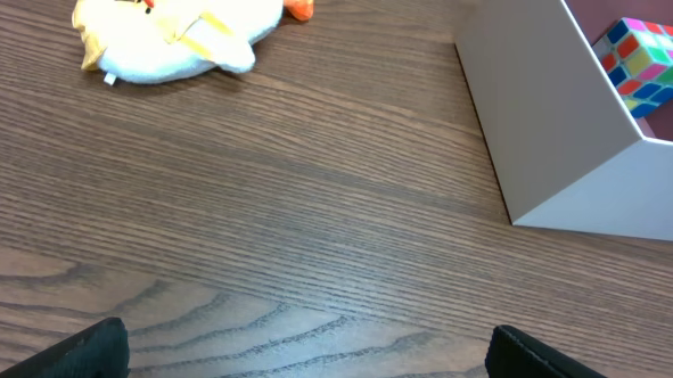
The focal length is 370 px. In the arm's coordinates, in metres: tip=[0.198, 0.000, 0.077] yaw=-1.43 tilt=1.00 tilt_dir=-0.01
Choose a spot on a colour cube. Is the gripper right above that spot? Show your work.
Colour cube: pixel (633, 50)
Where the gripper would land: (264, 372)
Error right in the picture ≈ 0.280 m
Error up in the picture ≈ 0.244 m
Picture right, in the arm's axes = (cos(yaw), sin(yaw)) = (cos(-1.43), sin(-1.43)) = (0.140, -0.990)
Picture up, in the arm's axes = (-sin(yaw), cos(yaw)) = (0.990, 0.140)
Move = error right × picture right + error up × picture up = 0.280 × (0.140, -0.990) + 0.244 × (0.990, 0.140) = (0.281, -0.243) m
New position = tip + move = (0.198, 0.000) + (0.281, -0.243) = (0.479, -0.243) m
Distance to move = √(0.281² + (-0.243)²) = 0.371 m
Lined up (within 0.02 m)? 0.371 ≥ 0.02, so no
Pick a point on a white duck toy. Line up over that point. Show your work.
White duck toy: pixel (155, 40)
Where the gripper would land: (264, 372)
Error right in the picture ≈ -0.079 m
Error up in the picture ≈ 0.171 m
Picture right, in the arm's axes = (cos(yaw), sin(yaw)) = (cos(-1.43), sin(-1.43)) = (0.140, -0.990)
Picture up, in the arm's axes = (-sin(yaw), cos(yaw)) = (0.990, 0.140)
Move = error right × picture right + error up × picture up = -0.079 × (0.140, -0.990) + 0.171 × (0.990, 0.140) = (0.158, 0.102) m
New position = tip + move = (0.198, 0.000) + (0.158, 0.102) = (0.356, 0.102) m
Distance to move = √(0.158² + 0.102²) = 0.188 m
Lined up before moving (within 0.02 m)? 0.188 ≥ 0.02, so no
